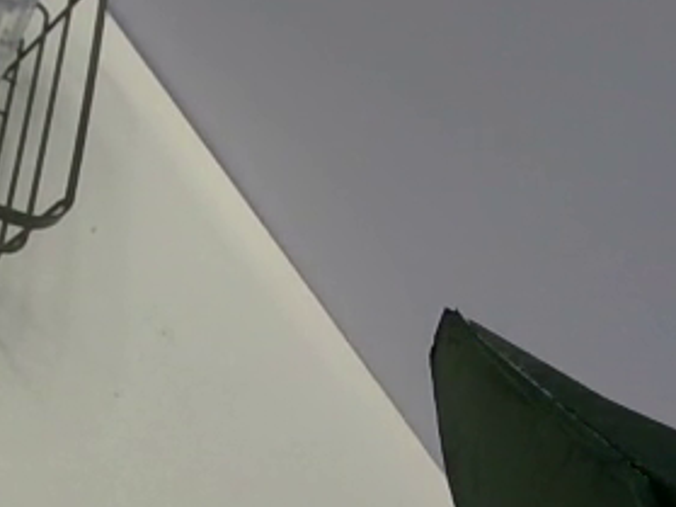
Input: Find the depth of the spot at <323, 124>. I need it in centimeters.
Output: 67.8
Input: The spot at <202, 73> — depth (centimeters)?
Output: 71.9
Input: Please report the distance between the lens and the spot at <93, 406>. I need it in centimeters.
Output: 53.8
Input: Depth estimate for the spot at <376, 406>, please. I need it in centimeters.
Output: 69.9
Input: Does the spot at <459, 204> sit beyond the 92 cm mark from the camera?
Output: No.
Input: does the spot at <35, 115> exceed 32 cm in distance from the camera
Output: Yes.
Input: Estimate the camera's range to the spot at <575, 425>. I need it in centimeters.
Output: 10.2
